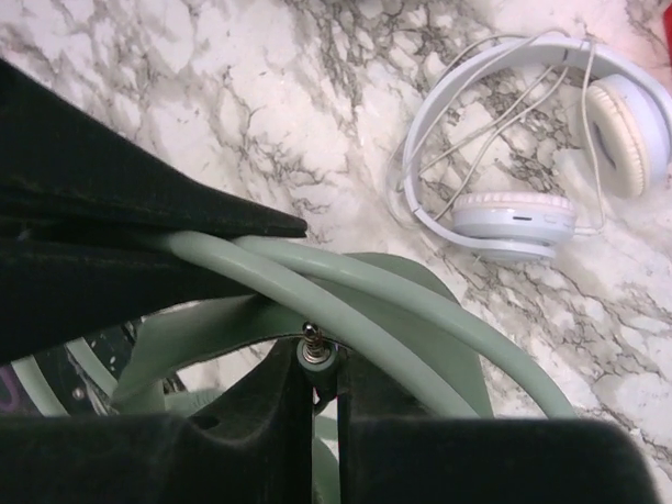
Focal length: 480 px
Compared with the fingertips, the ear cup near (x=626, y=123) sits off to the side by 8 in to the right.
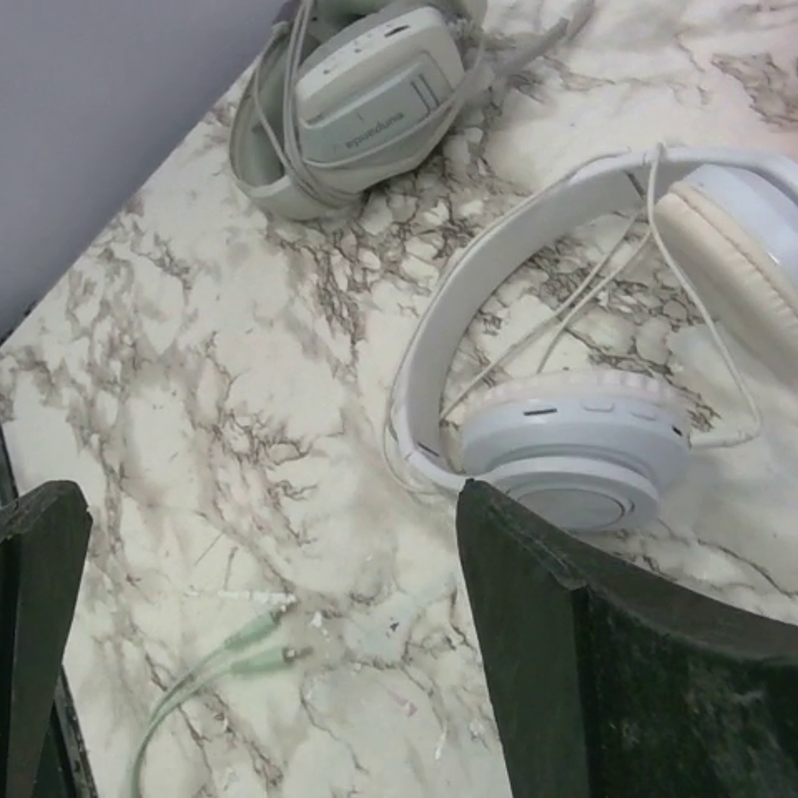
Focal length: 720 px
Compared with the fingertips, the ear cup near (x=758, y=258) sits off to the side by 7 in to the right.
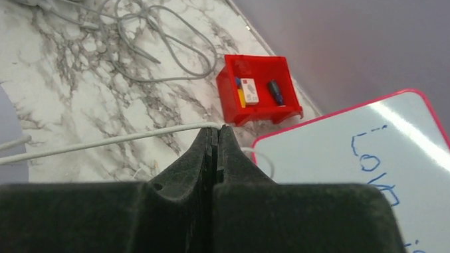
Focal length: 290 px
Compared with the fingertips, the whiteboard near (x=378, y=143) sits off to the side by 9 in to the right.
